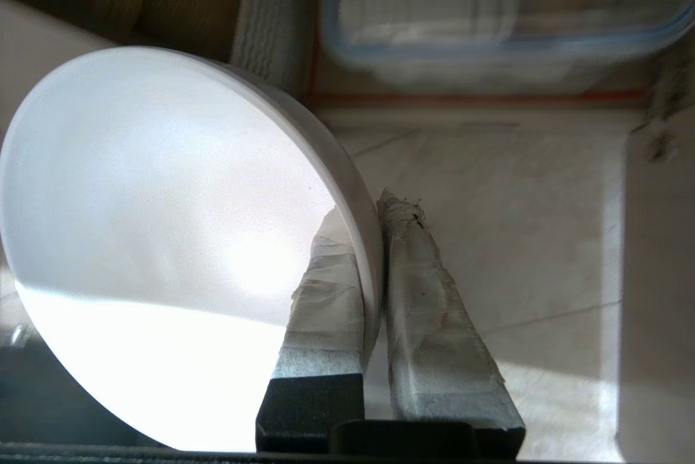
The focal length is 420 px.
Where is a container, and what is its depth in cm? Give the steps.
Position in the image: (445, 46)
Opposite edges: (324, 47), (664, 47)
Span in pixels = 664 - 324 = 340 px
Physical span ≈ 27.1 cm
Depth = focal length × physical span / span in pixels = 420 × 27.1 / 340 = 33.5 cm
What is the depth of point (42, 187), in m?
0.117
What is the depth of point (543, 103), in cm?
49.9
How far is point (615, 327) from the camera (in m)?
0.581
